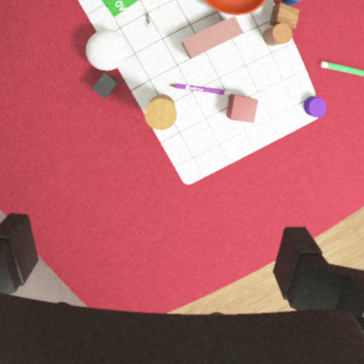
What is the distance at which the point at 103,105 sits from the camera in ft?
1.356

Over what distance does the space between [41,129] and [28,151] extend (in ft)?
0.143

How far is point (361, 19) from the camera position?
1.229 feet

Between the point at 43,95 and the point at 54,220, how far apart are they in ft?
0.695

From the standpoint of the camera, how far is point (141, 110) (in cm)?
41.9

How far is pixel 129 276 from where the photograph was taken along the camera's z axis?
1.721 feet

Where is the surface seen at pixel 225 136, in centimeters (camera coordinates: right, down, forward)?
(6.6, -6.9, 43.9)

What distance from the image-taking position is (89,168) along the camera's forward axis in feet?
1.467

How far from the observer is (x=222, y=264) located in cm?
52.4

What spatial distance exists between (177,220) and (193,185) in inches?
2.66

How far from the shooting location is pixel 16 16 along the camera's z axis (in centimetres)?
35.3

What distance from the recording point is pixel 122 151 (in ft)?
1.445

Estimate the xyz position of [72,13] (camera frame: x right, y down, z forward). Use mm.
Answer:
(-159, -247, 360)

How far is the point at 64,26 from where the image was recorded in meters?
0.367

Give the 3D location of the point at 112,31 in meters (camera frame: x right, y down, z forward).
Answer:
(-0.089, -0.195, 0.340)
